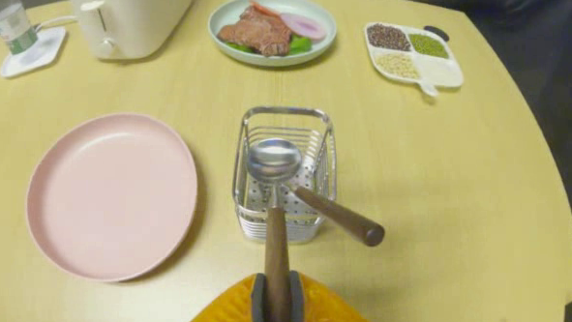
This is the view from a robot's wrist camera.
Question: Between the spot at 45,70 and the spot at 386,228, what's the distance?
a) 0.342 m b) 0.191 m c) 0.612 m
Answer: c)

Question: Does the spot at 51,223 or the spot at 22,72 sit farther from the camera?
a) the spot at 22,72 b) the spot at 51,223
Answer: a)

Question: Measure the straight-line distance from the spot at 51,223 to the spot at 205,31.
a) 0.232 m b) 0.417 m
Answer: b)

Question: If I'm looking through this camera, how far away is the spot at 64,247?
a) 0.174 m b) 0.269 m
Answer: b)

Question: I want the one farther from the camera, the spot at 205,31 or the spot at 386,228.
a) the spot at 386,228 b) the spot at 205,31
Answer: b)

